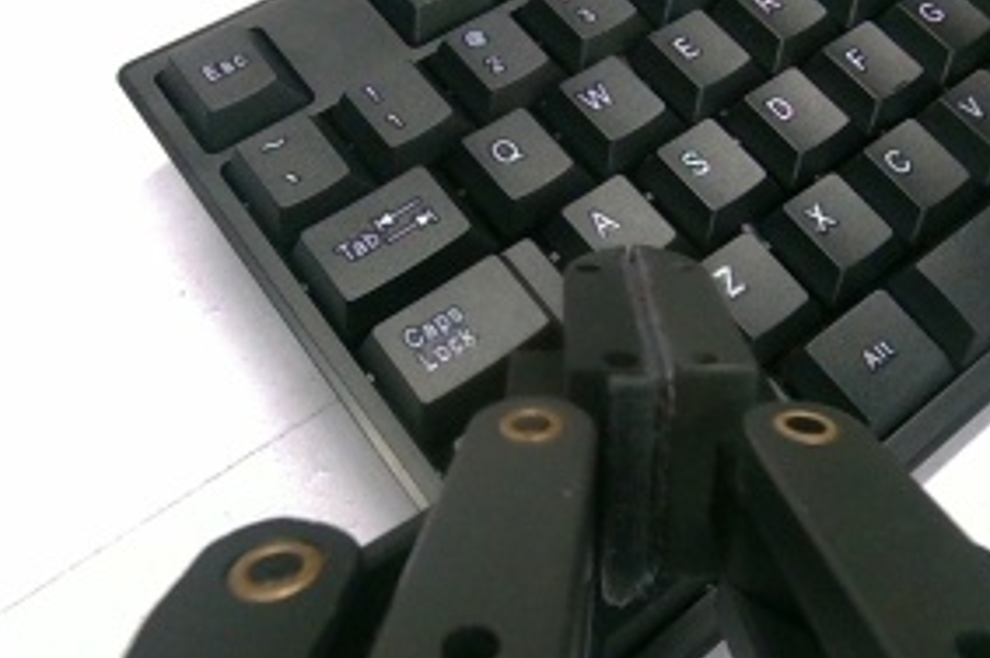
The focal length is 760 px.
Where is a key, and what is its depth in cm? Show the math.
Pixel: (369, 257)
Edges: (314, 297), (453, 203)
Apparent size = sqrt((453 - 314)^2 + (297 - 203)^2) = 168 px
True size: about 2.5 cm
Distance from the camera = focal length * true size / apparent size = 760 * 2.5 / 168 = 11.3 cm
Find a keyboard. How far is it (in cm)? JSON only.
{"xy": [925, 141], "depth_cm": 12.4}
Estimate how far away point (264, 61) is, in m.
0.122
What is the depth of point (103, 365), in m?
0.120
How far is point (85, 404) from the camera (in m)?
0.118
